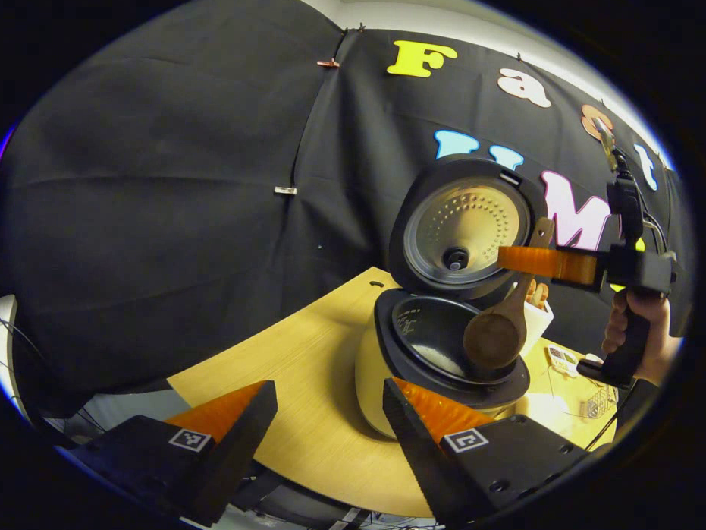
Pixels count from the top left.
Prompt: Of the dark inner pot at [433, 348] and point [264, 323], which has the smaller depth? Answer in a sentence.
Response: The closer one is the dark inner pot at [433, 348].

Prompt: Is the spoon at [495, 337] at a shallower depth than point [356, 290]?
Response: Yes

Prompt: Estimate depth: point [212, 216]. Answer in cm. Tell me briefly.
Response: Approximately 65.2 cm.

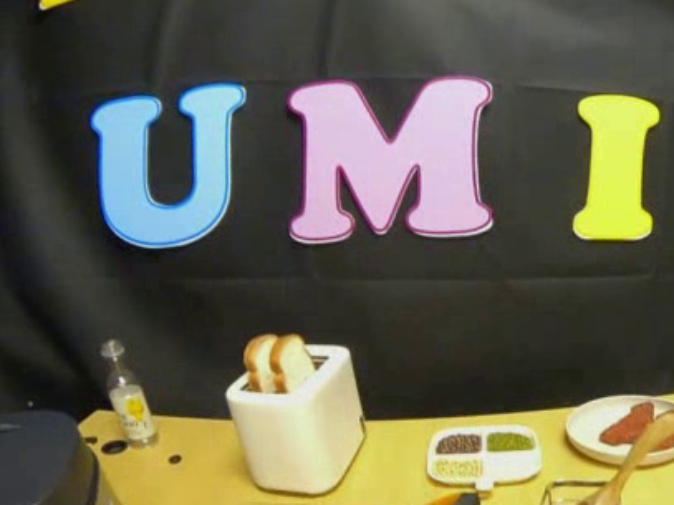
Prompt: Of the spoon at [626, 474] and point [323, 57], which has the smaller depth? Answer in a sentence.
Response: The closer one is the spoon at [626, 474].

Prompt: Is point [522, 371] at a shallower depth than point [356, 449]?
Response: No

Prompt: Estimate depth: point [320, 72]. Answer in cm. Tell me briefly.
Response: Approximately 93.1 cm.

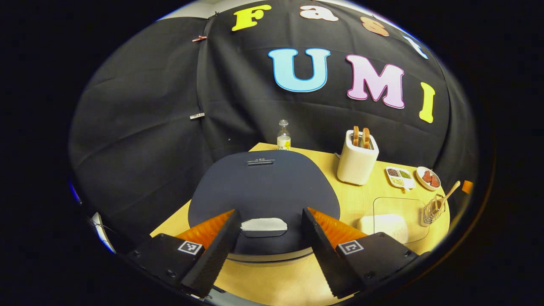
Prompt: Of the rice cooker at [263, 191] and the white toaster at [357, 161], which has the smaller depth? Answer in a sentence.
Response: The closer one is the rice cooker.

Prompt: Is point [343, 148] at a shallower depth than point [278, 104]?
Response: Yes

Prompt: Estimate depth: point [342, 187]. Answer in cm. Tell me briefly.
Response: Approximately 43.0 cm.

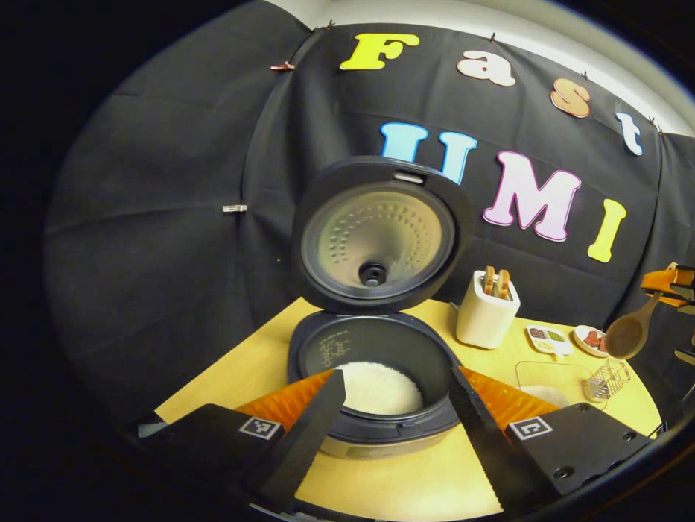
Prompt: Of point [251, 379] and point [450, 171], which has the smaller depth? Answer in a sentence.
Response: The closer one is point [251, 379].

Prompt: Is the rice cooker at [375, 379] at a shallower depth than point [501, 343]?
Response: Yes

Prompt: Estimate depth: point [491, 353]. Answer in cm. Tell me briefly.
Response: Approximately 47.4 cm.

